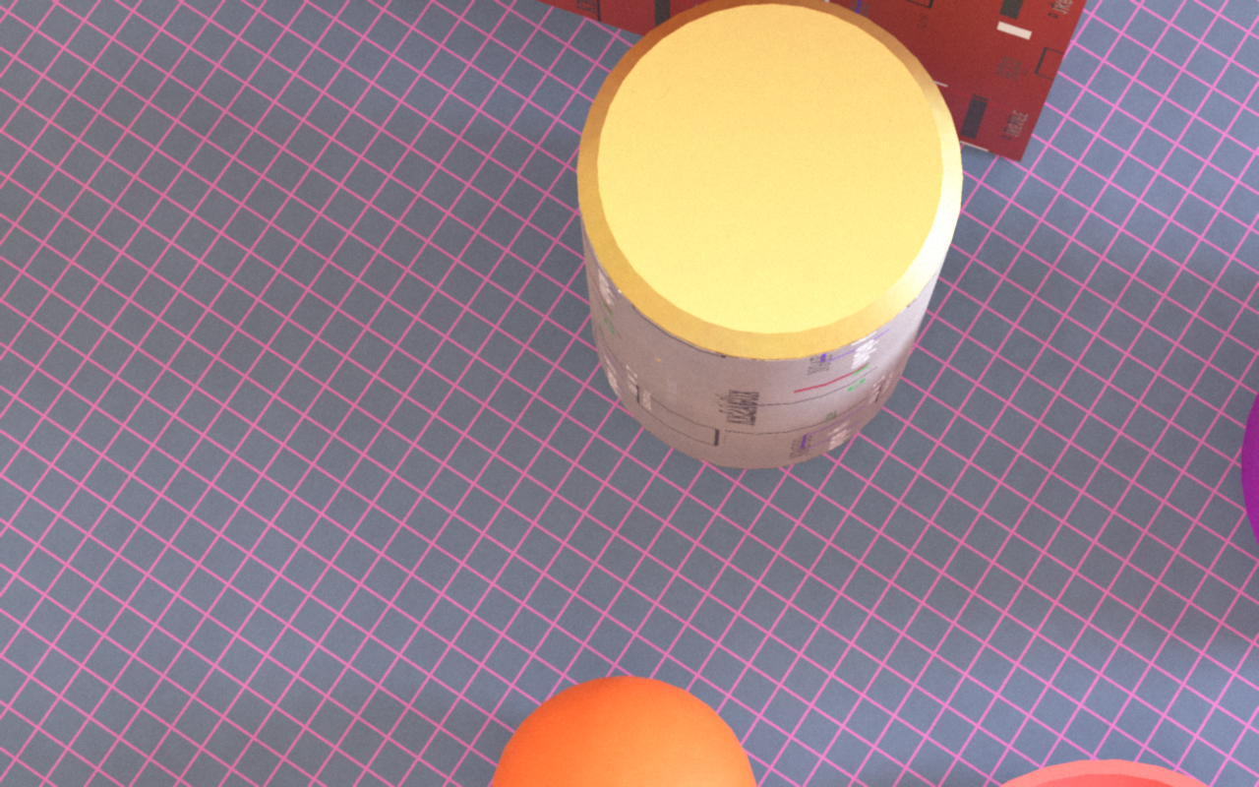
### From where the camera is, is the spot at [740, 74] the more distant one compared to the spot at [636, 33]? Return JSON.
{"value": false}

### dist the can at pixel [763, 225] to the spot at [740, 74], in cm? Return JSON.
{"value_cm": 3.1}

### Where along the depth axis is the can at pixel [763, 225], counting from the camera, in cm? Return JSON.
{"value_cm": 49.6}

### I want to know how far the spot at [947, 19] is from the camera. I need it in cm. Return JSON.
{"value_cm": 54.8}

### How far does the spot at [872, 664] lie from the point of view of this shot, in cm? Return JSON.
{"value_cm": 58.7}

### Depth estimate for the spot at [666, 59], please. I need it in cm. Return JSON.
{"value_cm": 50.4}

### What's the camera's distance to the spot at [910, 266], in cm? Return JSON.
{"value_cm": 49.4}

